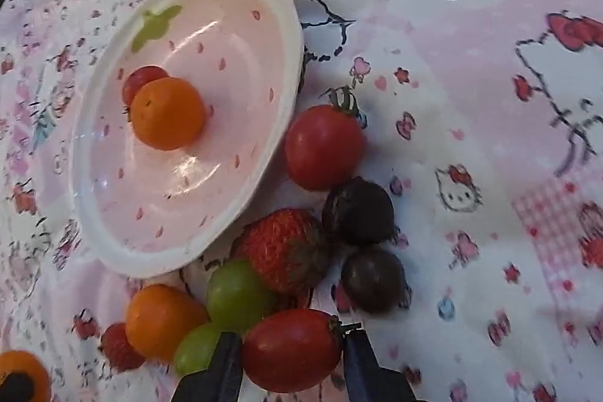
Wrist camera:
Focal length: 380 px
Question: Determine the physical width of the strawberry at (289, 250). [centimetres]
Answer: Probably around 3.4 cm.

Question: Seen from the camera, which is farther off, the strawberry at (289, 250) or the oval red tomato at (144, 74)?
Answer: It would be the oval red tomato.

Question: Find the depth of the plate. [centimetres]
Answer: The plate sits about 20.1 cm away.

